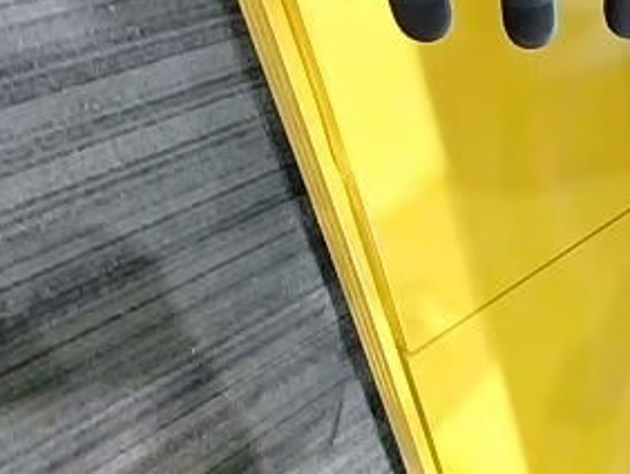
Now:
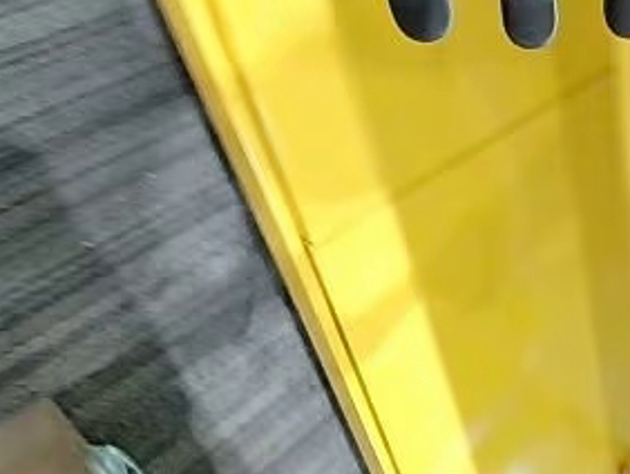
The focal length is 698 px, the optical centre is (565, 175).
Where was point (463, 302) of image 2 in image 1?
[557, 414]
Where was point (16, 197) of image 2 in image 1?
[132, 303]
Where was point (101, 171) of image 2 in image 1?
[209, 276]
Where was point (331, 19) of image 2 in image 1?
[434, 124]
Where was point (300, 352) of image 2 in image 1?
[384, 465]
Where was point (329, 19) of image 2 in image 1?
[432, 124]
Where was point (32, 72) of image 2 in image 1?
[154, 182]
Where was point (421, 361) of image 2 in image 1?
out of view
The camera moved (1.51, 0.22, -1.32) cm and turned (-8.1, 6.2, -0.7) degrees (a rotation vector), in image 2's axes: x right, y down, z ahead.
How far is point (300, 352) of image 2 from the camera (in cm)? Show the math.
In image 1: (384, 465)
Lens distortion: small
With the camera's turn undone = (384, 465) rotated by (8.1, -6.2, 0.7) degrees = (308, 360)
Parallax in x = 308 - 300 = 8 px, too small to triangulate
Depth by eye: about 67.0 cm
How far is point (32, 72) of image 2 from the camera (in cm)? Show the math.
In image 1: (154, 182)
Lens distortion: small
With the camera's turn undone = (154, 182) rotated by (8.1, -6.2, 0.7) degrees = (41, 74)
Parallax in x = 41 - 32 = 9 px, too small to triangulate
Depth by eye: about 45.9 cm
